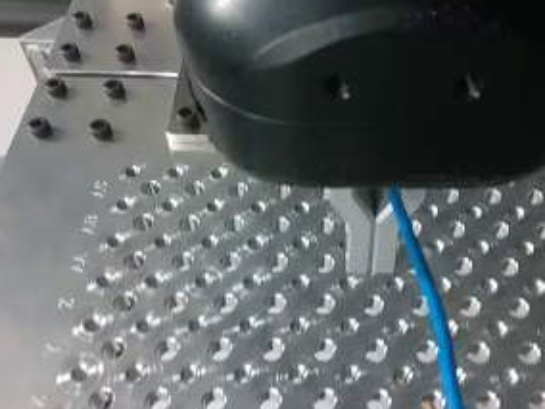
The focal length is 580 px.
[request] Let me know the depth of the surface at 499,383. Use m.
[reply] 0.21 m.
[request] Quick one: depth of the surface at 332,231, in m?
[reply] 0.26 m.
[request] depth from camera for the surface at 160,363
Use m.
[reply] 0.22 m.
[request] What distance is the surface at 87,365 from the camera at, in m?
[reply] 0.22 m.
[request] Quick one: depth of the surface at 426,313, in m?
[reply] 0.23 m.
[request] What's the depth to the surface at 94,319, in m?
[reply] 0.24 m.
